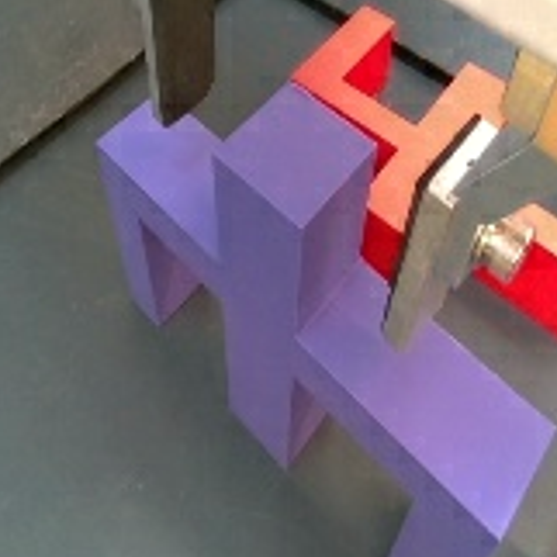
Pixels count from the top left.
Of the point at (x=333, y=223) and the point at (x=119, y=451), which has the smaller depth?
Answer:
the point at (x=333, y=223)
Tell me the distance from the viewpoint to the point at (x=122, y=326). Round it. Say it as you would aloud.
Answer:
twenty-three centimetres
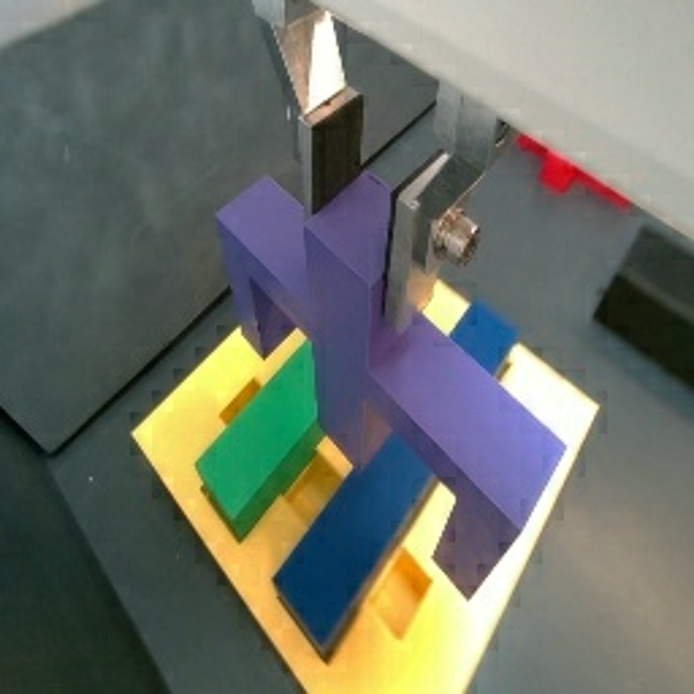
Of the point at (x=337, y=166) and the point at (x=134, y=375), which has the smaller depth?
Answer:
the point at (x=337, y=166)
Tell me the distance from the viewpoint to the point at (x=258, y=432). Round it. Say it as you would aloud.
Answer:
twenty-six centimetres
